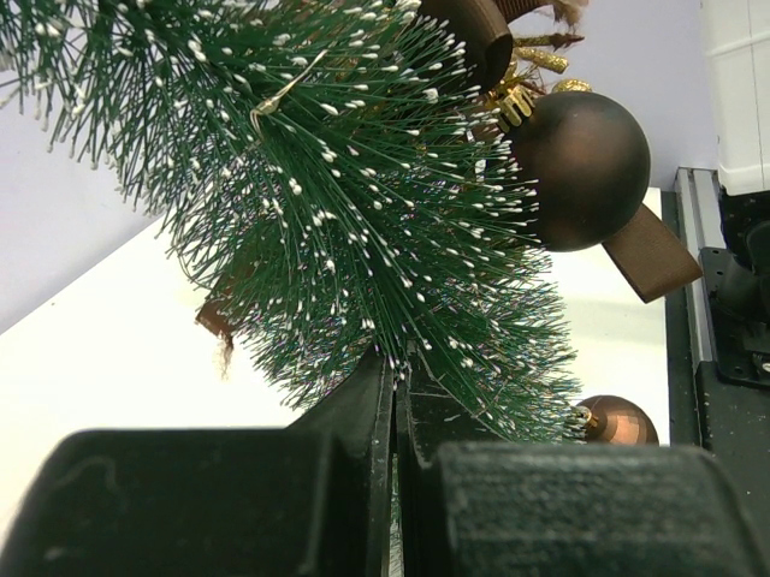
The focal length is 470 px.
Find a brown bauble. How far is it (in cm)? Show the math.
Position in the image: (581, 144)
Endpoints: (562, 93), (605, 239)
Apparent size = √((605 - 562)² + (239 - 93)²) = 152 px
True size ≈ 4.6 cm
Distance = focal length × true size / apparent size = 470 × 4.6 / 152 = 14.2 cm
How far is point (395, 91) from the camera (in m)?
0.107
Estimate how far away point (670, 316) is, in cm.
47.3
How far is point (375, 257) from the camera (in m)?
0.115
